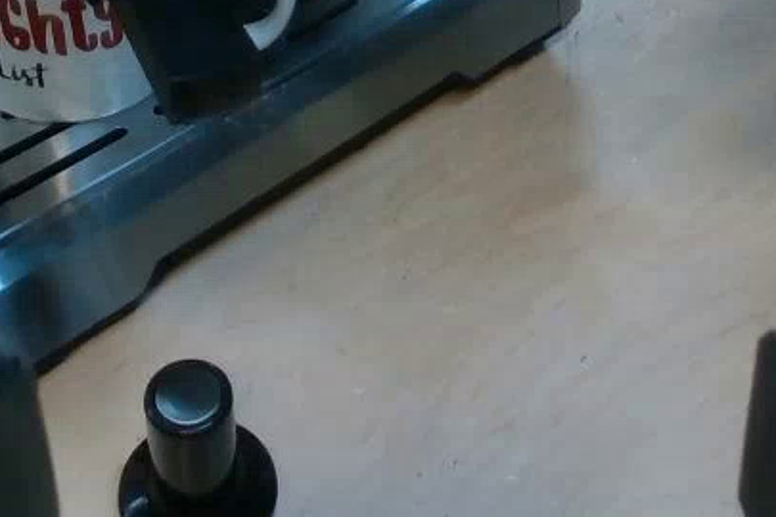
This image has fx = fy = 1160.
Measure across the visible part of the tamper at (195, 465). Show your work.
True span ≈ 4.6 cm
Opposite edges: (136, 449), (276, 489)
Span in the image = sqrt((276 - 136)^2 + (489 - 449)^2) = 146 px
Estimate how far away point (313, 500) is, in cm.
37.5
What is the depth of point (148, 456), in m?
0.37
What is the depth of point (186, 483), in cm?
34.2
